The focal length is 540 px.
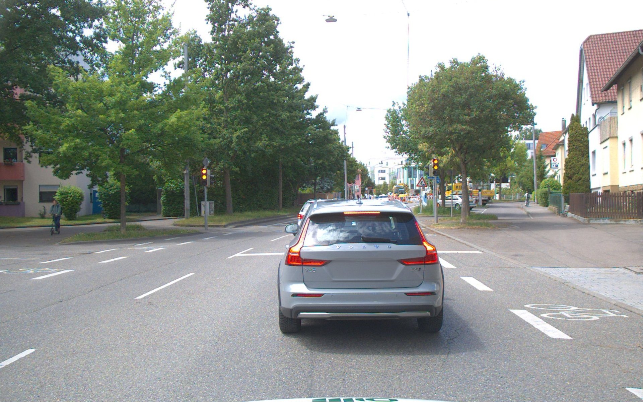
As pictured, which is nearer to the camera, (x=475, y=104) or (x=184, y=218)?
(x=475, y=104)

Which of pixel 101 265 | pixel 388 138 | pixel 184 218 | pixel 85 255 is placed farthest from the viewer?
pixel 388 138

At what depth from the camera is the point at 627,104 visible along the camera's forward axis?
29854mm

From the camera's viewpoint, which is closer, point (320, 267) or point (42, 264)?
point (320, 267)

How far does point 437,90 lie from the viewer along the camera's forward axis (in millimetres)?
23820

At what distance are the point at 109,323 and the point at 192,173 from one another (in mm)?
34306

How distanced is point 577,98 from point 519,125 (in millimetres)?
28073

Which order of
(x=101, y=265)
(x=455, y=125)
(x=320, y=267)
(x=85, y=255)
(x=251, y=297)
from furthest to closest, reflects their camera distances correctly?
(x=455, y=125) > (x=85, y=255) > (x=101, y=265) > (x=251, y=297) > (x=320, y=267)

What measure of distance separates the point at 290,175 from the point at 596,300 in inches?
1829

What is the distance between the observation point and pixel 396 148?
136ft

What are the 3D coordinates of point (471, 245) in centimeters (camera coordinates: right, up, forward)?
(454, -141, 1697)

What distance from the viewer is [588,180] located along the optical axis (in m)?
39.5

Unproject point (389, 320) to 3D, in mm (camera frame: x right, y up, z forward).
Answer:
(767, -1440, 6646)

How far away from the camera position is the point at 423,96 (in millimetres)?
24289

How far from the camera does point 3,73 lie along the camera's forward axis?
81.2ft

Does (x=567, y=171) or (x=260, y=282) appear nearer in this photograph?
(x=260, y=282)

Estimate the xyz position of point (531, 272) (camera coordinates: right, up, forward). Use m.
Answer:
(4.21, -1.47, 11.12)

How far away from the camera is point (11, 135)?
3189cm

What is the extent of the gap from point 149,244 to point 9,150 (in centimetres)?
2510

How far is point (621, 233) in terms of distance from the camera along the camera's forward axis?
1930 cm

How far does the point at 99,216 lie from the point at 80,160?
66.0 feet

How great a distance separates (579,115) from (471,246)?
29208 mm

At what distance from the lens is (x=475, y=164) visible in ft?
86.5
